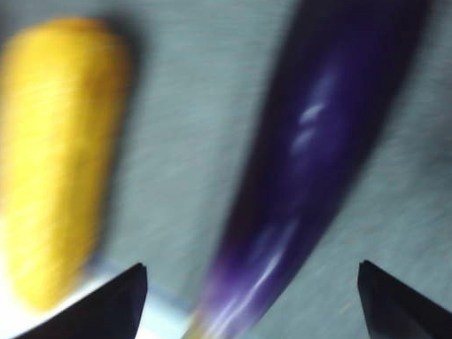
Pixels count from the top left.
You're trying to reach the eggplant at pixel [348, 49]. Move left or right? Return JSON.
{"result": "right"}
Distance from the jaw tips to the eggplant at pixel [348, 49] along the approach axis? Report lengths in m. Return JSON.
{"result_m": 0.049}
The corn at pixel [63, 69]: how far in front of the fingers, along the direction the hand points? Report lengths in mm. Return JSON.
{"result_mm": 68}
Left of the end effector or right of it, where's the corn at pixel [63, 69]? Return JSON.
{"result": "left"}
